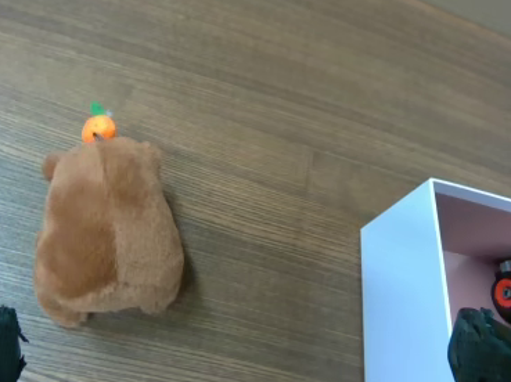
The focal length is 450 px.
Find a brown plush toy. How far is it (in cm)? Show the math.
Pixel: (105, 233)
Edge pixels: (40, 229), (171, 207)
Span in the image = sqrt((171 - 40)^2 + (229 - 207)^2) = 133 px
Real span: about 6.8 cm
Depth = focal length * real span / span in the image = 450 * 6.8 / 133 = 23.0 cm
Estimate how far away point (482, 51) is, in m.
0.537
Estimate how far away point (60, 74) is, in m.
0.359
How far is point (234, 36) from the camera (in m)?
0.435
